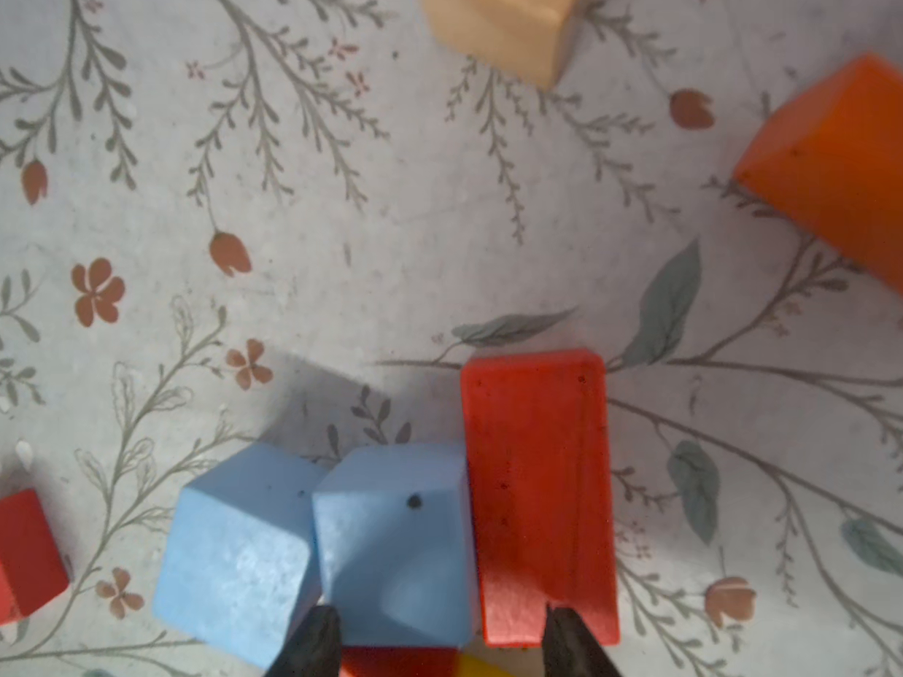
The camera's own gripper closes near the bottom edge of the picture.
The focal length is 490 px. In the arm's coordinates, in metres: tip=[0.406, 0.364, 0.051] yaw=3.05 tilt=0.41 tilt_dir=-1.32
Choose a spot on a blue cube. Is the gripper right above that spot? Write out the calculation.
Blue cube: at (395, 537)
Where the gripper would land: (444, 637)
Offset right in the image ≈ -0.009 m
Offset up in the image ≈ 0.019 m
Image right, in the arm's axes = (cos(yaw), sin(yaw)) = (cos(3.05), sin(3.05)) = (-0.996, 0.091)
Image up, in the arm's axes = (-sin(yaw), cos(yaw)) = (-0.091, -0.996)
Move = offset right * image right + offset up * image up = -0.009 * (-0.996, 0.091) + 0.019 * (-0.091, -0.996) = (0.007, -0.020) m
Target = tip + move = (0.406, 0.364) + (0.007, -0.020) = (0.413, 0.344) m
Length of the move = sqrt(0.007^2 + (-0.020)^2) = 0.021 m
Lined up (within 0.02 m)? 0.021 >= 0.02, so no
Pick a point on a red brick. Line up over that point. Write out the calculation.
Red brick: at (538, 499)
Where the gripper would land: (444, 637)
Offset right in the image ≈ 0.018 m
Offset up in the image ≈ 0.023 m
Image right, in the arm's axes = (cos(yaw), sin(yaw)) = (cos(3.05), sin(3.05)) = (-0.996, 0.091)
Image up, in the arm's axes = (-sin(yaw), cos(yaw)) = (-0.091, -0.996)
Move = offset right * image right + offset up * image up = 0.018 * (-0.996, 0.091) + 0.023 * (-0.091, -0.996) = (-0.020, -0.021) m
Target = tip + move = (0.406, 0.364) + (-0.020, -0.021) = (0.386, 0.343) m
Length of the move = sqrt((-0.020)^2 + (-0.021)^2) = 0.029 m
Already lined up (within 0.02 m)? 0.029 >= 0.02, so no
